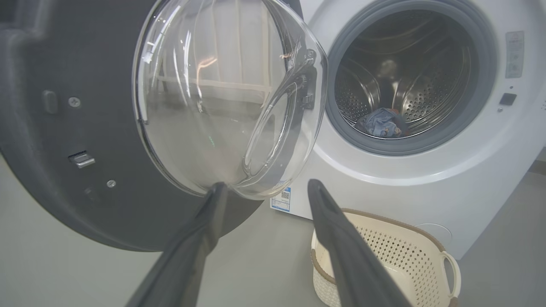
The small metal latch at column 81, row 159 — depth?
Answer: 13.9 cm
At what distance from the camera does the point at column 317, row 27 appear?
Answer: 43.1 cm
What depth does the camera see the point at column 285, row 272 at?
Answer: 52.2 cm
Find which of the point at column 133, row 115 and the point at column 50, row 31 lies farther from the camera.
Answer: the point at column 133, row 115
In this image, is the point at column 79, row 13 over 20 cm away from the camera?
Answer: no
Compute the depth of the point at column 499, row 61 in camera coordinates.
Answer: 34.6 cm
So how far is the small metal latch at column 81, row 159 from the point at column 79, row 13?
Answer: 9.6 cm
